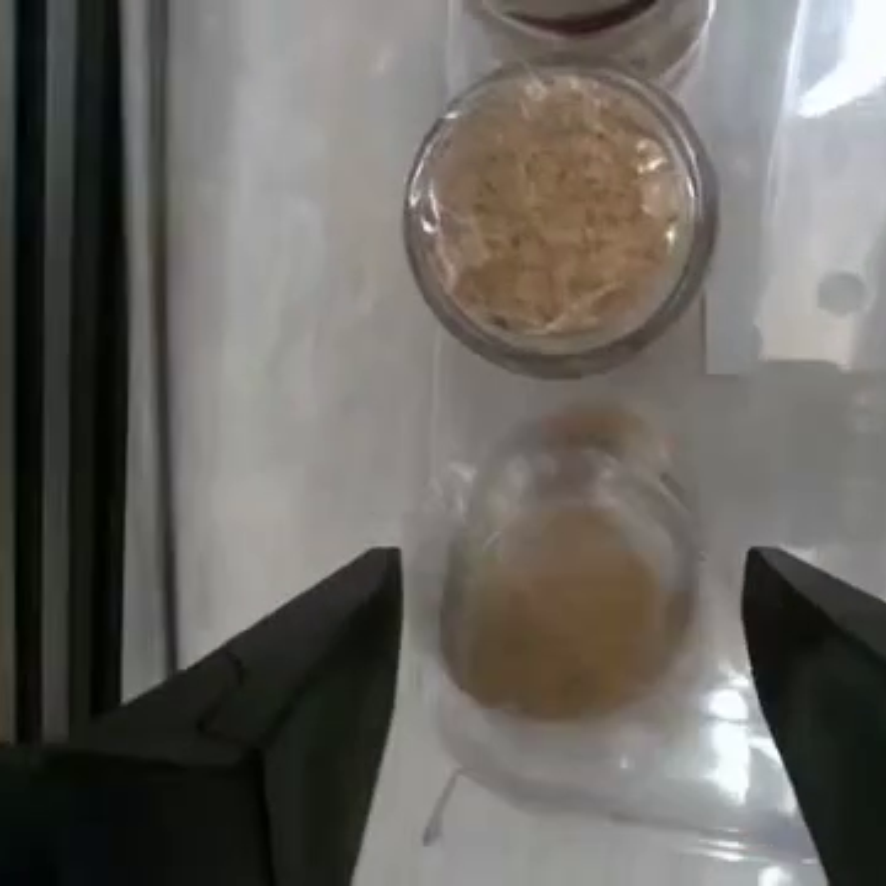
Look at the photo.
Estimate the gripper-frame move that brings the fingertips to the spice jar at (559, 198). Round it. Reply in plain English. For the tool tip to get to the spice jar at (559, 198), move it 0 centimetres to the left, 5 centimetres up and 0 centimetres back.
